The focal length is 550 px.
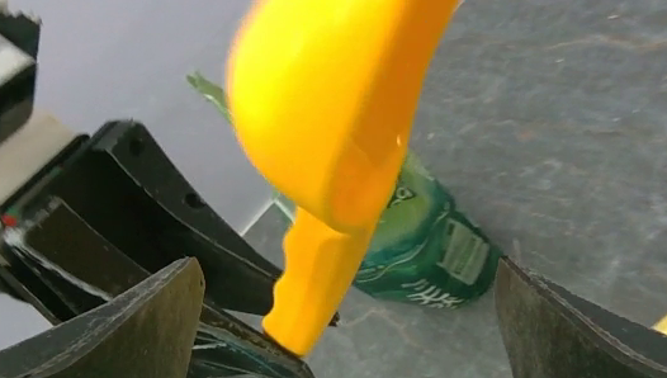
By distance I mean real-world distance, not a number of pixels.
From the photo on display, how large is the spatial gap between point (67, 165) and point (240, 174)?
2.135ft

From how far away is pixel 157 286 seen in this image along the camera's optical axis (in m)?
0.123

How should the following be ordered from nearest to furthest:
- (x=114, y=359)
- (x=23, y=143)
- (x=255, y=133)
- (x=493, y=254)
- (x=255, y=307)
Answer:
(x=114, y=359) < (x=255, y=133) < (x=23, y=143) < (x=255, y=307) < (x=493, y=254)

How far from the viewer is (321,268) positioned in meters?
0.176

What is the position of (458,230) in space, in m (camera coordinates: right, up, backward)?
(0.117, -0.039, -0.507)

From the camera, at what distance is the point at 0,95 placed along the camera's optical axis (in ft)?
0.609

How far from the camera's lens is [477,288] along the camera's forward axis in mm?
539

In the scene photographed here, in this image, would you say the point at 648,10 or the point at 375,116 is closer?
the point at 375,116

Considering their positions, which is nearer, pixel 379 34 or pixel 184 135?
pixel 379 34

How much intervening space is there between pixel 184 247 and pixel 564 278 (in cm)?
39.4

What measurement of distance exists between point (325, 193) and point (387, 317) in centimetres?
50.2

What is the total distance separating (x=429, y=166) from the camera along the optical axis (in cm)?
68.4

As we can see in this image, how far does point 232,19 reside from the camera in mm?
751

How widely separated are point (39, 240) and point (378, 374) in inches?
17.37

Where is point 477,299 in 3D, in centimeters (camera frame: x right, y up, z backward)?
(14.7, -11.3, -54.8)

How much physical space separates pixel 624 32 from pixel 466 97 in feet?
0.644

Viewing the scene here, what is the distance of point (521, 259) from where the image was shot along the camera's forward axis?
21.39 inches

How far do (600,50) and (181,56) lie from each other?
52.6cm

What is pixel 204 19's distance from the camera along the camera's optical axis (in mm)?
735

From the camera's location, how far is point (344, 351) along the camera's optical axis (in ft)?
2.000

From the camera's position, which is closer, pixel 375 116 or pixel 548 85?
pixel 375 116

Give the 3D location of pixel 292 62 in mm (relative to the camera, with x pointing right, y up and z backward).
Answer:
(-8, 24, -105)

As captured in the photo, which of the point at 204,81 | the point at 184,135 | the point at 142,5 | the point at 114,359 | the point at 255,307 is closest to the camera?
the point at 114,359
